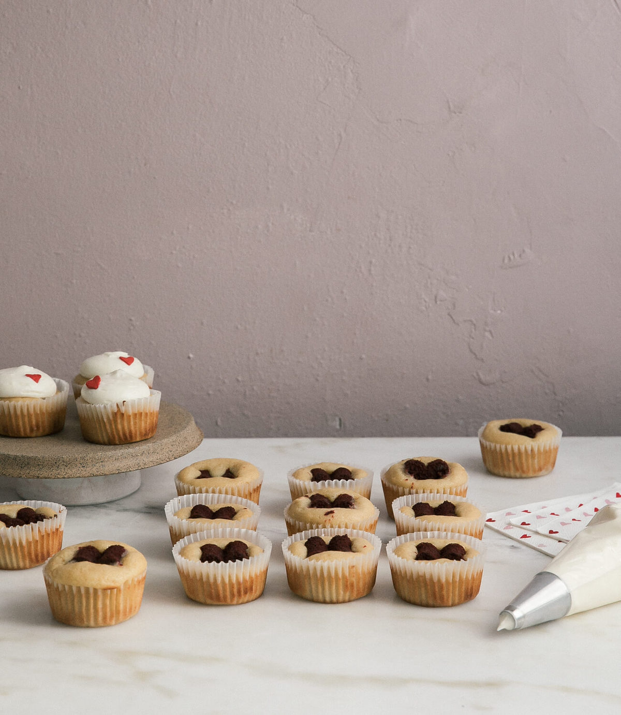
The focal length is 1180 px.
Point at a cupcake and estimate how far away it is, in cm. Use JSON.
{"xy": [95, 583], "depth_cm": 77.8}
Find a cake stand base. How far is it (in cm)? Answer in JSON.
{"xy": [77, 487], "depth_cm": 97.8}
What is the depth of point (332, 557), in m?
0.817
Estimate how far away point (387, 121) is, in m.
1.221
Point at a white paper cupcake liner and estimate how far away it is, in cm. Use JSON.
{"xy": [94, 602], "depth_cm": 78.1}
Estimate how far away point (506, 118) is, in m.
1.230
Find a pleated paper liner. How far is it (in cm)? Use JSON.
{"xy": [223, 573], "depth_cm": 80.8}
